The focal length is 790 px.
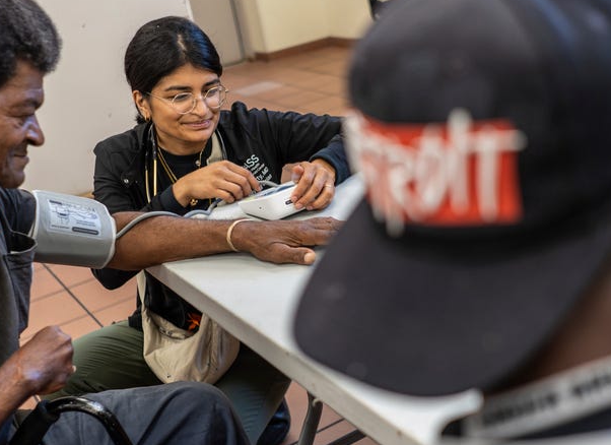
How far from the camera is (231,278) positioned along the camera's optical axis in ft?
4.53

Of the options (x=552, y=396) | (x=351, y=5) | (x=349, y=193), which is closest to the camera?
(x=552, y=396)

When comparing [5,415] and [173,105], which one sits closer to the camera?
[5,415]

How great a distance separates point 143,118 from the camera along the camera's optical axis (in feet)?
6.92

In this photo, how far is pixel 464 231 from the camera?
47cm

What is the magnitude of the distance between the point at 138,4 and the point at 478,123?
3.97 meters

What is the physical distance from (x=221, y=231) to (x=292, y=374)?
0.46m

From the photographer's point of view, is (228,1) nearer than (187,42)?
No

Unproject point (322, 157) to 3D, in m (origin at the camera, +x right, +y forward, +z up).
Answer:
(0.04, 1.76, 0.14)

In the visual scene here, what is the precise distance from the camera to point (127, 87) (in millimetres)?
4209

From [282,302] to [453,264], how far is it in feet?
2.57

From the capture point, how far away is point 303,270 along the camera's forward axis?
4.49ft

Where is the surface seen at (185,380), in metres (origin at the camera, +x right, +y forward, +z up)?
(-0.23, 1.49, -0.30)

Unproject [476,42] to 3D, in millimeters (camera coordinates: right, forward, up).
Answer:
(94, 433, 99)

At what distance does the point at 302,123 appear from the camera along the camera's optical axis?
6.66 feet

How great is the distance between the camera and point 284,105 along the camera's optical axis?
521 centimetres

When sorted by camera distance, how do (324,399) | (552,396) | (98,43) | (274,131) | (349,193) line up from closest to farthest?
(552,396), (324,399), (349,193), (274,131), (98,43)

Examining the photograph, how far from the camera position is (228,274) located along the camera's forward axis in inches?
55.2

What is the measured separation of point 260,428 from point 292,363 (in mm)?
625

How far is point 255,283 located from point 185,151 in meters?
0.70

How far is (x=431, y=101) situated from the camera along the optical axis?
443 millimetres

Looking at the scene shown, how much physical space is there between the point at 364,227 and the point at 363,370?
3.9 inches

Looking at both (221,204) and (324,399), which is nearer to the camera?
(324,399)
